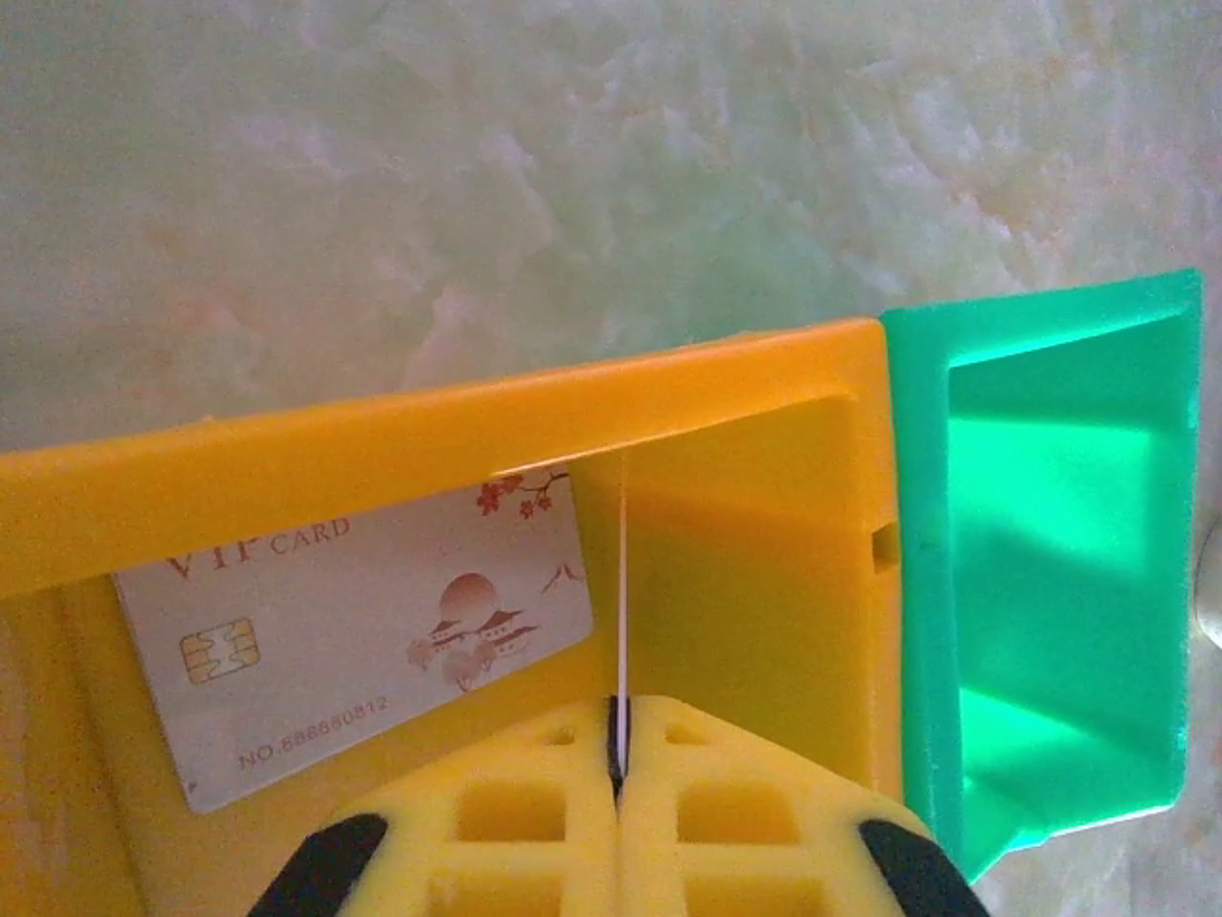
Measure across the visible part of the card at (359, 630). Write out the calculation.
Real span ≈ 8.4 cm
Edge pixels: (153, 695), (581, 562)
Apparent span = √((581 - 153)² + (695 - 562)²) = 448 px
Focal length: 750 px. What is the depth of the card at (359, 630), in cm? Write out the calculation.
Distance = focal length · real span / apparent span = 750 · 8.4 / 448 = 14.1 cm
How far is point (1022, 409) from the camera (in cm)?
20.7
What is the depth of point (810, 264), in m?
0.213
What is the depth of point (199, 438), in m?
0.061
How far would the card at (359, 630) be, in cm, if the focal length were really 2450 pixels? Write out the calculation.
Distance = focal length · real span / apparent span = 2450 · 8.4 / 448 = 45.9 cm
